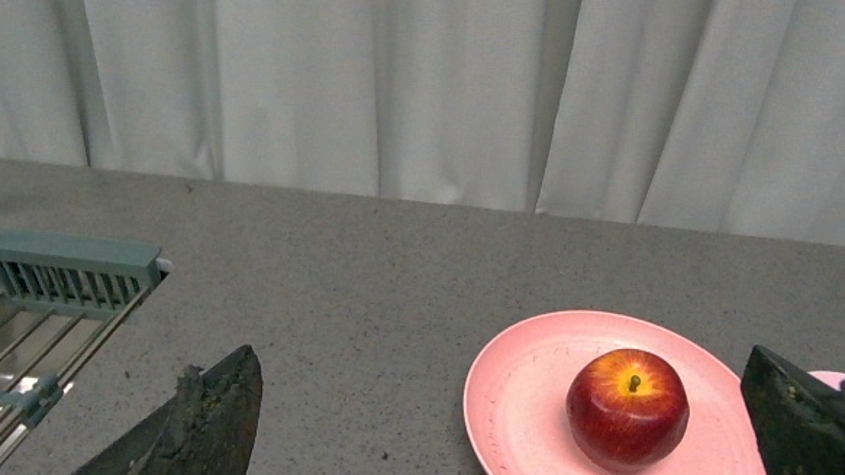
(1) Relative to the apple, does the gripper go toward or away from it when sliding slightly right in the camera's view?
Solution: Toward.
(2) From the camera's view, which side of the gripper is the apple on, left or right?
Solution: Right.
